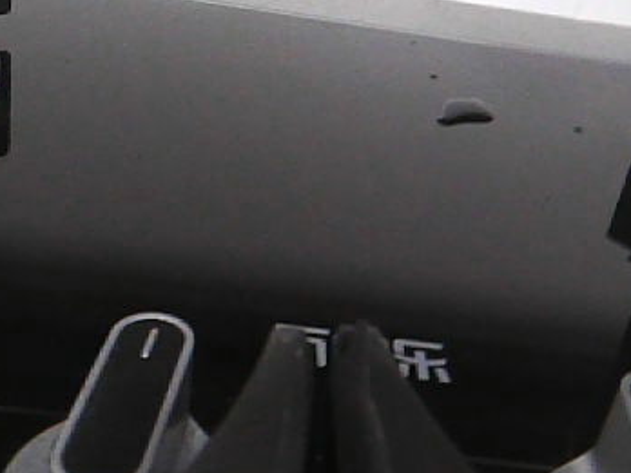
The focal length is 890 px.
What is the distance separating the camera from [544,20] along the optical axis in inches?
21.51

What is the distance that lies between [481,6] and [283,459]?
0.508m

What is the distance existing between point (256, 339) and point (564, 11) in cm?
40.3

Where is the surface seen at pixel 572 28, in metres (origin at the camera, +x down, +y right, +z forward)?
(-0.128, 0.158, 0.540)

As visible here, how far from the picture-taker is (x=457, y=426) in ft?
0.731

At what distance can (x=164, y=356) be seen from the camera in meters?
0.169

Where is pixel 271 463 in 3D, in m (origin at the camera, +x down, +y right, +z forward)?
(0.020, -0.004, 0.083)

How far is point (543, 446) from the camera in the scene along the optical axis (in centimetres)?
22.2

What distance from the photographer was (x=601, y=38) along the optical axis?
1.737 ft

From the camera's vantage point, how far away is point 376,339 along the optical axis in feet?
0.353

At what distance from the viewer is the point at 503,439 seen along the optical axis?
8.72 inches

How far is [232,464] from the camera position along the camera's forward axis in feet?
0.271

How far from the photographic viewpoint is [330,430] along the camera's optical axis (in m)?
0.109

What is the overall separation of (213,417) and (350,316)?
0.057 meters

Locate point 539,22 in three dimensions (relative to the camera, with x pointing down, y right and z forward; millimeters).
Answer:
(-132, 139, 541)
